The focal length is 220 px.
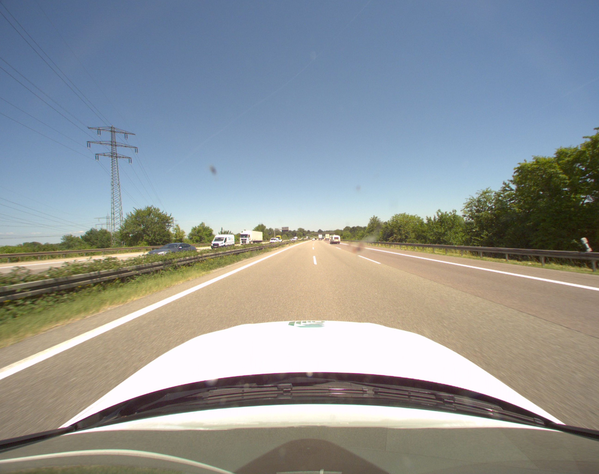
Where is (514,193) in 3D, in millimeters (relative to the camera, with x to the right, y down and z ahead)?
(16900, -3304, 17938)

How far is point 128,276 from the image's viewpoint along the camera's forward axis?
7.49 metres

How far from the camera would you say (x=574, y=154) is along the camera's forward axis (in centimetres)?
1279

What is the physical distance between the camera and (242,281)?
26.3 feet

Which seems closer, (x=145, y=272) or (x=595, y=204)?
(x=145, y=272)

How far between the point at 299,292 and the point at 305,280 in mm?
1800

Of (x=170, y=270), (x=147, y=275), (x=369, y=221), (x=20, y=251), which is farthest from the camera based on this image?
(x=369, y=221)

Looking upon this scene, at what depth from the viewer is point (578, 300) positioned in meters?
5.14

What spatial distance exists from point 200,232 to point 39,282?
54.8 metres

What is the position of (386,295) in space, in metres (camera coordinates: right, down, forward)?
(2.15, 1.55, 5.84)

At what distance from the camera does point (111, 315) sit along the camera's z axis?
4.61m

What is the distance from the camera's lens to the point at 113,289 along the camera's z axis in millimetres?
6508

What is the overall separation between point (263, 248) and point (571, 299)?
2583 cm

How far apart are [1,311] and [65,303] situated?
2.80 feet

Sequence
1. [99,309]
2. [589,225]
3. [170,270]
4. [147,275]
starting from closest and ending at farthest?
[99,309]
[147,275]
[170,270]
[589,225]

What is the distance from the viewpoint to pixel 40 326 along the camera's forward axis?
3.99m

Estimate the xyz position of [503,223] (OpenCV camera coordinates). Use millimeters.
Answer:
(16844, -1004, 18849)

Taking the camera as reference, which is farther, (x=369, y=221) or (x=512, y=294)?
(x=369, y=221)

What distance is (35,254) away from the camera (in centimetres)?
1983

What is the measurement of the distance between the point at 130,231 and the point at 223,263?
35.8 m

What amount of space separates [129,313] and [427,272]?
10093 millimetres

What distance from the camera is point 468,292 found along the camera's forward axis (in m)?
6.00

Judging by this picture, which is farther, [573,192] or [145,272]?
[573,192]
